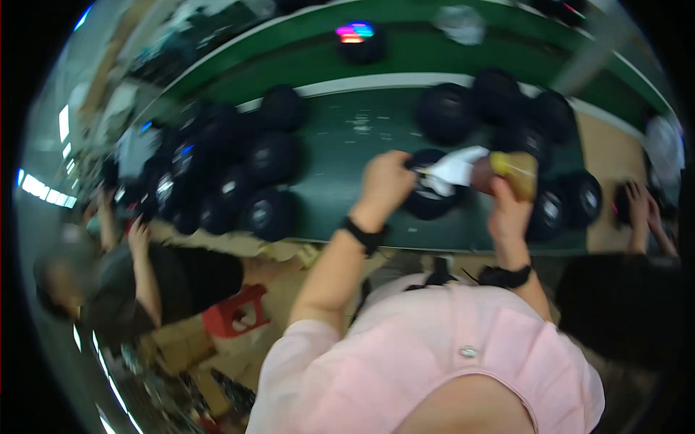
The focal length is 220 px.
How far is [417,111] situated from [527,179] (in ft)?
1.004

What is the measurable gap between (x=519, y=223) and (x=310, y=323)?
325 mm

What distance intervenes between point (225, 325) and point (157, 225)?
2.635ft

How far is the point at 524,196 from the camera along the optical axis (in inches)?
9.63

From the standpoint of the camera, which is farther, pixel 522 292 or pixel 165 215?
pixel 165 215

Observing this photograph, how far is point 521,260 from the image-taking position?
274mm

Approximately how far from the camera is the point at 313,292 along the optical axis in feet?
1.035

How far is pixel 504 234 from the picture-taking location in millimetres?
279

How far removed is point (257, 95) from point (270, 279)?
131.3 cm

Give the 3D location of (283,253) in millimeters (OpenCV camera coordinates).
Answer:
(-500, 228, 1427)

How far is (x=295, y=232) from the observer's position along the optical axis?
532 millimetres

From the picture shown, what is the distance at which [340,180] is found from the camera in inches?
20.79

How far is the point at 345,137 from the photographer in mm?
517

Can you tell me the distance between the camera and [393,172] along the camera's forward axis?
34.0 centimetres

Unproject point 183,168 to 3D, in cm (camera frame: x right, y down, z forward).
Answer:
(-45.4, -13.4, 43.6)

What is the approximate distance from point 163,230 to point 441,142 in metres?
1.036

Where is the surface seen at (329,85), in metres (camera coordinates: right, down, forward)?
(-0.069, -0.331, 0.477)

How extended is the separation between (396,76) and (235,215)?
21.57 inches

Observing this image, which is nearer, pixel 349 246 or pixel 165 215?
pixel 349 246

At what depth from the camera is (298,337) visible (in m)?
0.230
